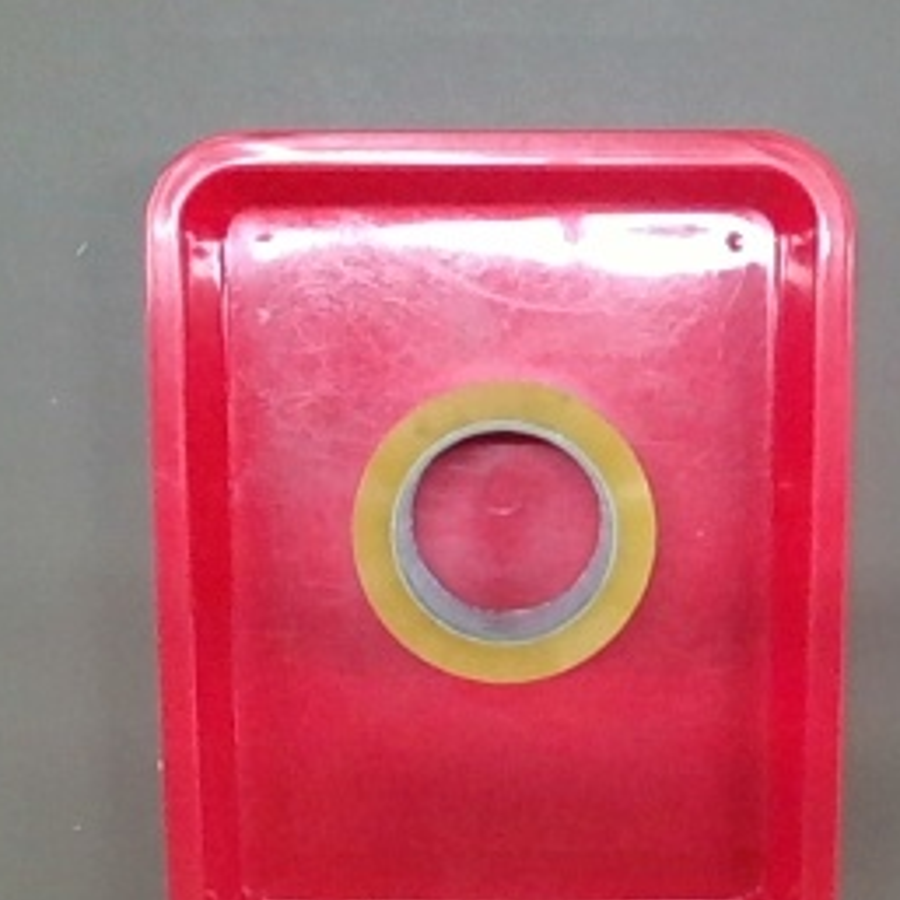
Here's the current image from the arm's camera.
How wide is the tape at (502, 646) from the gripper's point of view?
(a) 184 millimeters (b) 110 millimeters
Answer:
b
